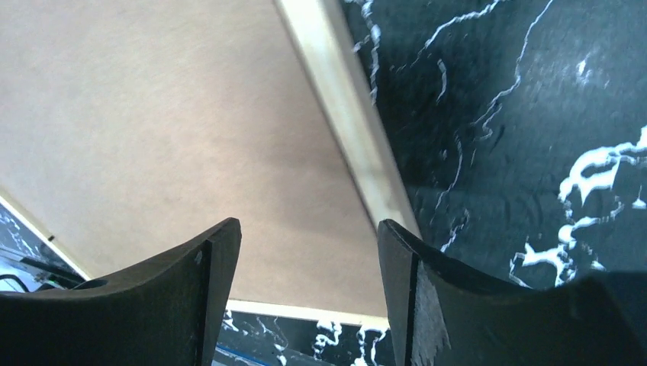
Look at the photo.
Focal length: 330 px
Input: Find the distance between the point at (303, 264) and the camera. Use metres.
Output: About 0.235m from the camera.
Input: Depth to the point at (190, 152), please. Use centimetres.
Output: Somewhere near 20.4cm.
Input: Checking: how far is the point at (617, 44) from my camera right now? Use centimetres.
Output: It's about 10.4cm away.
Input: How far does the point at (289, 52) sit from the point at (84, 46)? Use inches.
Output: My estimate is 4.9in.
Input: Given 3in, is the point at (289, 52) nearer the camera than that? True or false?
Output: false
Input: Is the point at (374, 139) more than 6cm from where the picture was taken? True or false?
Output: true
